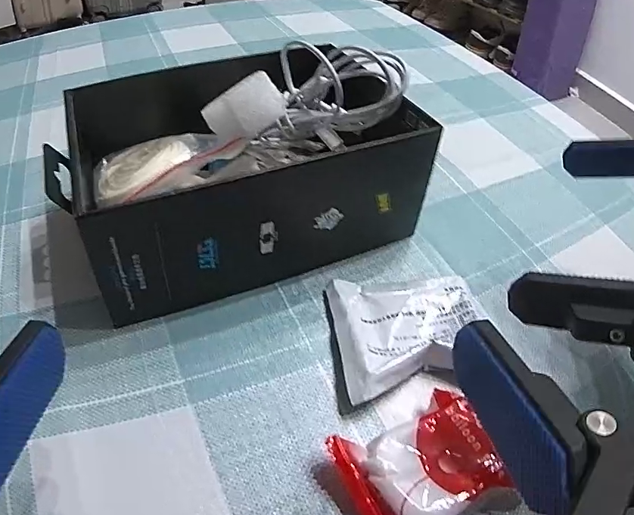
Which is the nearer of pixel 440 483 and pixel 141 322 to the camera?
pixel 440 483

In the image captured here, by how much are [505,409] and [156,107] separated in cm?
24.7

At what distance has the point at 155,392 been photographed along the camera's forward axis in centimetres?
18.8

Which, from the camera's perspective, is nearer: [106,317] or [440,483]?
[440,483]

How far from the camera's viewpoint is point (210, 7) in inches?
21.43

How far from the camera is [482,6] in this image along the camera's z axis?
138.9cm

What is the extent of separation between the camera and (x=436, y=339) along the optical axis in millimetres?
204

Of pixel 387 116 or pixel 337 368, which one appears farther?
pixel 387 116

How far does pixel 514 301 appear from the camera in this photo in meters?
0.140

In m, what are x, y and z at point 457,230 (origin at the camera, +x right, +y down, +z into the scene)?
(0.087, -0.015, 0.278)

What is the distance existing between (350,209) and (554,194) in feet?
0.601

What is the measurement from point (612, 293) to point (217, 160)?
6.78 inches

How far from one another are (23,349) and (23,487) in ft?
0.361

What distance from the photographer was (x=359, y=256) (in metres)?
0.257

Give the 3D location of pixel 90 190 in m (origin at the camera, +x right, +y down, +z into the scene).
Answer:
(-0.107, -0.030, 0.200)

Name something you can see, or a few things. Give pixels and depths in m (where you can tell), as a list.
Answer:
- red-and-clear balloon packet [414,473]
- counter [127,511]: 0.150 m

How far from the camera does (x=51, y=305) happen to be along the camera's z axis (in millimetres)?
210

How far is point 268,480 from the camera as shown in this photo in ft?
0.554
